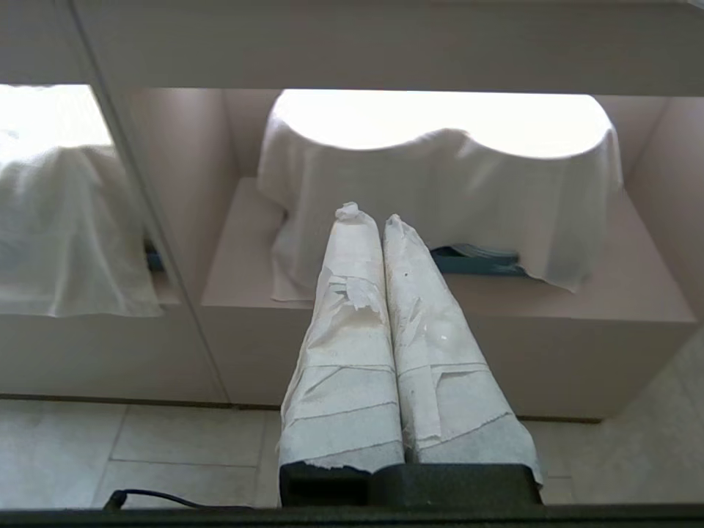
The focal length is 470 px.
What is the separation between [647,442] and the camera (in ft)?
3.455

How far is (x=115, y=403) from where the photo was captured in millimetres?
1089

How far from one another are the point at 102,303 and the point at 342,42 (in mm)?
599

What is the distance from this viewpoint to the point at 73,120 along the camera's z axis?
0.758 meters

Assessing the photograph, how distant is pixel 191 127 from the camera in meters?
0.719

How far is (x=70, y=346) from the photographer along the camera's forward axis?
0.890 metres

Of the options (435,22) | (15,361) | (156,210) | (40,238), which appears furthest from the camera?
(15,361)

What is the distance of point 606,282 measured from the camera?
0.833m

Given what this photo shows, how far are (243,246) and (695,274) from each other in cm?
76.6

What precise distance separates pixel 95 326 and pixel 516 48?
79.5cm

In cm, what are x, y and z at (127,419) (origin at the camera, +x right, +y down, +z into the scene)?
(-51.6, 35.5, 106.6)

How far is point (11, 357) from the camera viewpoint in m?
0.931

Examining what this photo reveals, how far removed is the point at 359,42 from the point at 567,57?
19.8 cm

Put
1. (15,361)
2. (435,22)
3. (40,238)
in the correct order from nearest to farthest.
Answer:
(435,22)
(40,238)
(15,361)

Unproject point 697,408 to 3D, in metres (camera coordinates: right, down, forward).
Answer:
(0.804, 0.337, 1.114)

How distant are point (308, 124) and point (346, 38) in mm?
261

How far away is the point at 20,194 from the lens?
73.3cm

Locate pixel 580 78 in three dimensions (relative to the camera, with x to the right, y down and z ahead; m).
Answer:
(0.225, -0.183, 0.471)

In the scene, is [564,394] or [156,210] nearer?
[156,210]

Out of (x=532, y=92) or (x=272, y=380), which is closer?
(x=532, y=92)

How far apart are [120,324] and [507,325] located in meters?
0.674

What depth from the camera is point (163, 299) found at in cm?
78.7

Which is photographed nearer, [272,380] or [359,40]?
[359,40]
